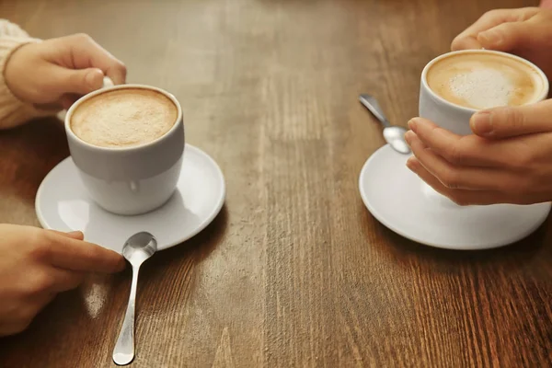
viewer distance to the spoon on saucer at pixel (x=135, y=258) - 66 cm
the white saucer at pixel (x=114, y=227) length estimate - 15 cm
